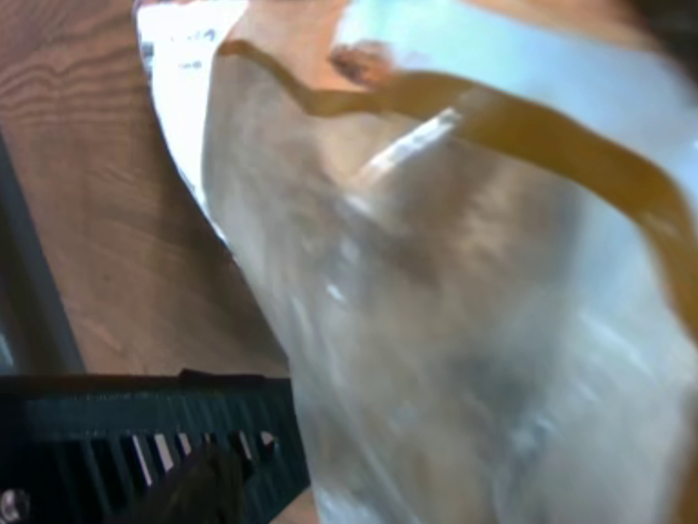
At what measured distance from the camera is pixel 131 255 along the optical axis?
0.886 ft

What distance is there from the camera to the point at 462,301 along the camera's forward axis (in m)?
0.084

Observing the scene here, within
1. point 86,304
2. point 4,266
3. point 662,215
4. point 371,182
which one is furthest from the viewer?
point 4,266

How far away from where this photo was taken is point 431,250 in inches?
3.41

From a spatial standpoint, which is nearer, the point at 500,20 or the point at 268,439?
the point at 500,20

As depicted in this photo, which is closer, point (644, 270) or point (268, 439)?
point (644, 270)

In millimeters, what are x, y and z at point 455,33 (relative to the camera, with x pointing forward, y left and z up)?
(82, -15, 32)

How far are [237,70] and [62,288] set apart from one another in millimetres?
393

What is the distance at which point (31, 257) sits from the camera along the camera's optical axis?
490mm

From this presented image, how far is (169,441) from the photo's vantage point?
0.126 meters

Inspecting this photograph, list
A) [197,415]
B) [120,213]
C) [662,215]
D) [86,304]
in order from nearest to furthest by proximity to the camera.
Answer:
[662,215]
[197,415]
[120,213]
[86,304]

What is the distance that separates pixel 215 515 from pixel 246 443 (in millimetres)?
43

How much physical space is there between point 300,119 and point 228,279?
103 millimetres

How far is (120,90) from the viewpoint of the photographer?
216mm

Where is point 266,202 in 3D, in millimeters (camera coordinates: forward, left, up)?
(101, 13, 10)

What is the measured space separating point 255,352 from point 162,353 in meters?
0.107

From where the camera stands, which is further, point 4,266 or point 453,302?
point 4,266

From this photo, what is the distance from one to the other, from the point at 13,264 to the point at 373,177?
47.8 cm

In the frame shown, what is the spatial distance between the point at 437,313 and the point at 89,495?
0.082 m

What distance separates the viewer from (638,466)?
0.071m

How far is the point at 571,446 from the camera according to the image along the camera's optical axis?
0.252 ft

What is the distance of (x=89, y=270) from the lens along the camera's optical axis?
0.348 meters

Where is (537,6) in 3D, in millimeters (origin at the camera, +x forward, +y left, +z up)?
(76, -25, 34)
